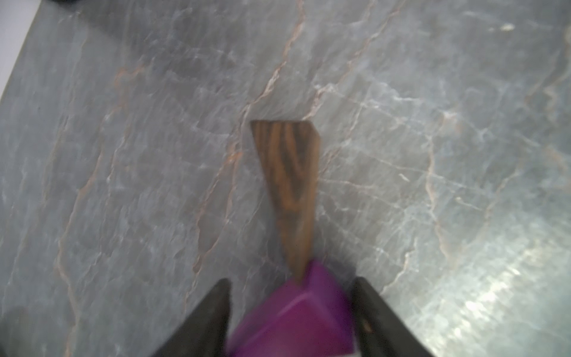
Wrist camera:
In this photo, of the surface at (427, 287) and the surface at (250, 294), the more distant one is the surface at (250, 294).
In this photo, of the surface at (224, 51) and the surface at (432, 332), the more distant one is the surface at (224, 51).
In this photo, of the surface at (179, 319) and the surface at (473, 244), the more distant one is the surface at (179, 319).
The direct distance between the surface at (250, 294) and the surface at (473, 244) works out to 11.0 cm.
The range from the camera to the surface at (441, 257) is 8.9 cm.
